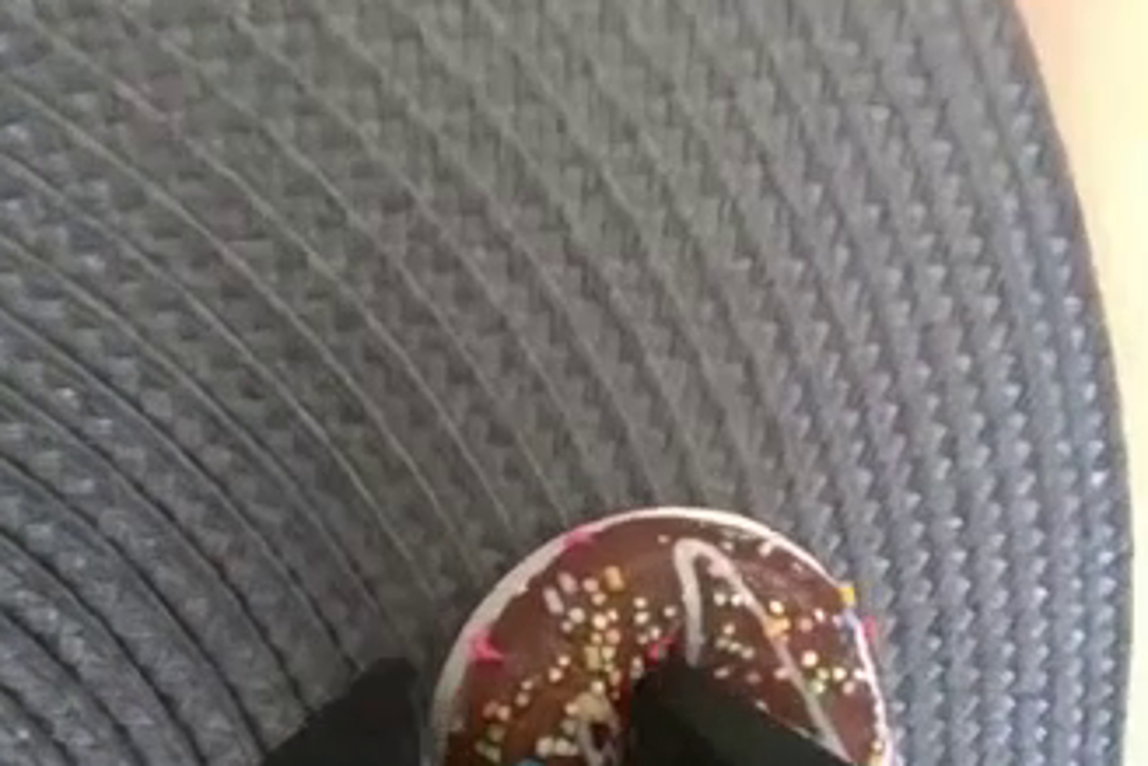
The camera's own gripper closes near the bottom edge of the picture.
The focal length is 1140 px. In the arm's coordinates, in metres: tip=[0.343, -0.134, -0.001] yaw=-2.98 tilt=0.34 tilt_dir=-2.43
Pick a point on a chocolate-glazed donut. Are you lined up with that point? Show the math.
Chocolate-glazed donut: pixel (663, 582)
Where the gripper would land: (539, 737)
Gap right in the picture ≈ 0.012 m
Gap up in the picture ≈ 0.015 m
Picture right, in the arm's axes = (cos(yaw), sin(yaw)) = (cos(-2.98), sin(-2.98)) = (-0.987, -0.161)
Picture up, in the arm's axes = (-sin(yaw), cos(yaw)) = (0.161, -0.987)
Move = gap right * picture right + gap up * picture up = 0.012 * (-0.987, -0.161) + 0.015 * (0.161, -0.987) = (-0.009, -0.017) m
Goal = tip + move = (0.343, -0.134) + (-0.009, -0.017) = (0.334, -0.151) m
Distance to move = sqrt((-0.009)^2 + (-0.017)^2) = 0.019 m
Lined up (within 0.02 m)? 0.019 < 0.02, so yes
